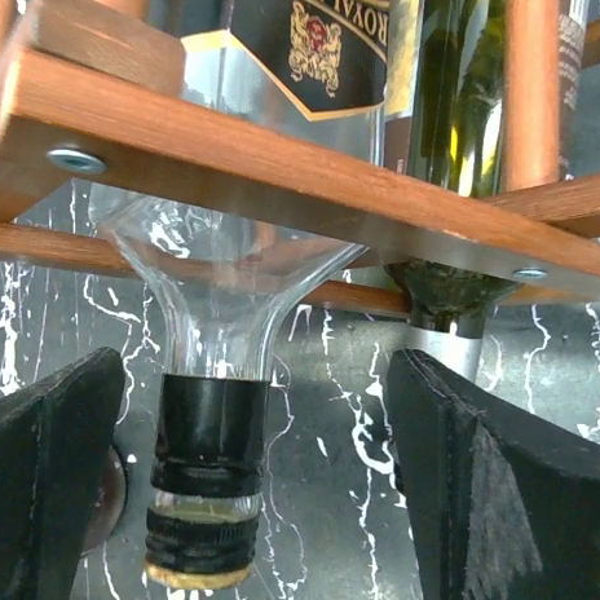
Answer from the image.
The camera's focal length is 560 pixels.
is the robot's hand on the left or right of the wooden wine rack @ 69,79 in this shot? -> Right
Give the sideways direction in the photo in which the wine bottle @ 427,38 must be moved to align with the gripper. -> Left
Toward the wine bottle @ 427,38: does the wooden wine rack @ 69,79 go closer to the camera or farther from the camera? -> Farther
